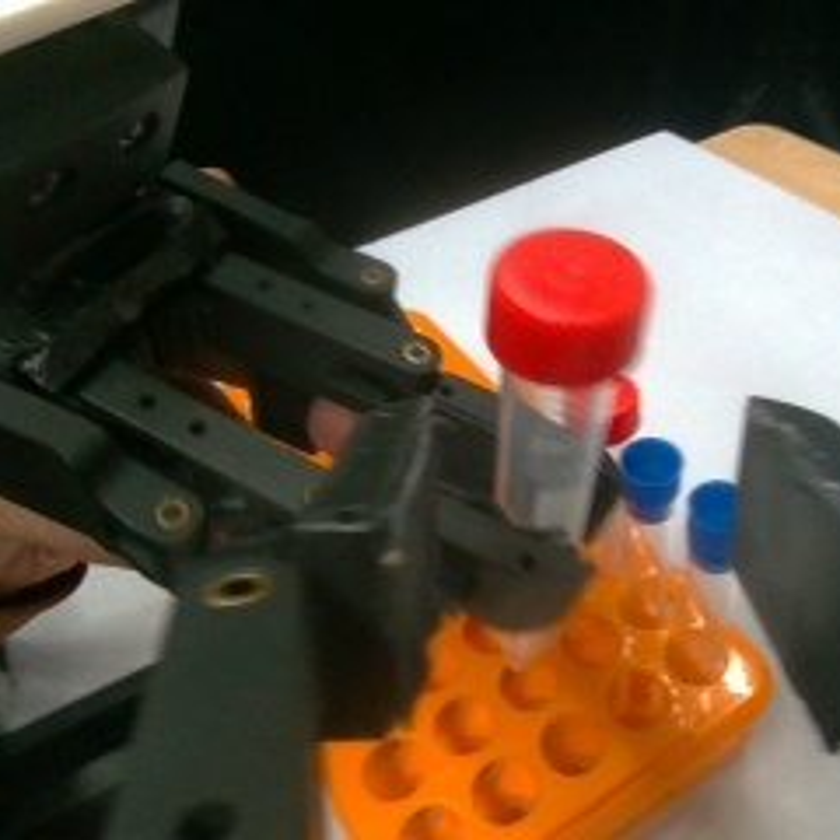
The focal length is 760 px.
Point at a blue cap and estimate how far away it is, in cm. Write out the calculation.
Pixel: (652, 460)
Edges: (651, 439), (651, 523)
Size in the image = 523 - 439 = 84 px
Physical size: about 2.2 cm
Depth = focal length * physical size / size in the image = 760 * 2.2 / 84 = 19.9 cm
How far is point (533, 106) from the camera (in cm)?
122.9
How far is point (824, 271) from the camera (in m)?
0.44
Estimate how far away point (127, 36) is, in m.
0.14
